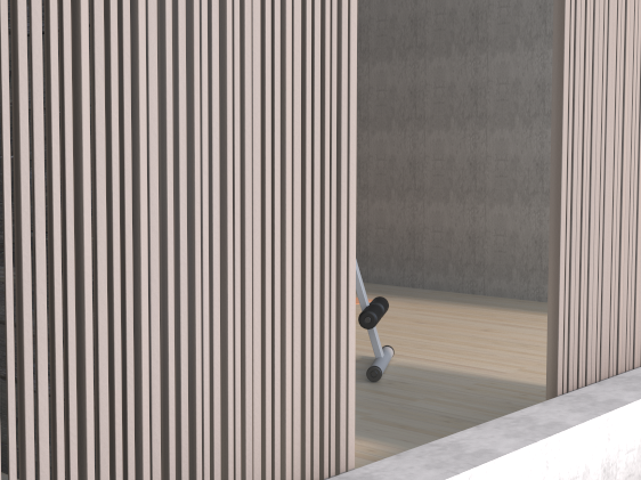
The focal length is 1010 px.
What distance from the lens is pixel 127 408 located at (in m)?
1.76

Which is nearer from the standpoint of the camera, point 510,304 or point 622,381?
point 622,381

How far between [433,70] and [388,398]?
3595 mm

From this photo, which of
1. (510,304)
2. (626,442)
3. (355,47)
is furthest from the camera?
(510,304)

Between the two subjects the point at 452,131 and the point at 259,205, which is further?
the point at 452,131

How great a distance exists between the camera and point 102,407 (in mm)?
1714

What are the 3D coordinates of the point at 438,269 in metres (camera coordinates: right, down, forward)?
(0.82, 0.21, 7.10)

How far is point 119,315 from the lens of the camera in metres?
1.73

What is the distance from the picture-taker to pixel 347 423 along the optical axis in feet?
7.33

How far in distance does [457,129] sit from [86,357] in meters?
5.49

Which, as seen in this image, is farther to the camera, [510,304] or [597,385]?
[510,304]

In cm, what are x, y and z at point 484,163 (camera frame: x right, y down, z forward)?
(109, -51, 680)

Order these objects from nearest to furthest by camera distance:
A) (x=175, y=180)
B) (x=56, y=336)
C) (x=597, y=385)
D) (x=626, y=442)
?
(x=56, y=336) → (x=175, y=180) → (x=626, y=442) → (x=597, y=385)

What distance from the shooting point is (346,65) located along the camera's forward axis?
7.03 ft

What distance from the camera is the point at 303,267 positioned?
210 cm

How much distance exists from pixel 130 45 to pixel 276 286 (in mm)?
564

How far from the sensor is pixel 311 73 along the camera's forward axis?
82.3 inches

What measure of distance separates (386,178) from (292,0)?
5352mm

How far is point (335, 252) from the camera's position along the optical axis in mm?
2152

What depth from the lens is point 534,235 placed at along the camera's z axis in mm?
6591

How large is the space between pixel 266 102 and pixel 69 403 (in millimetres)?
694

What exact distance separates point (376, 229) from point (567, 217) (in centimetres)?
451

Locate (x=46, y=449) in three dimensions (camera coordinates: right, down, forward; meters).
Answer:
(-0.45, 0.34, 1.63)
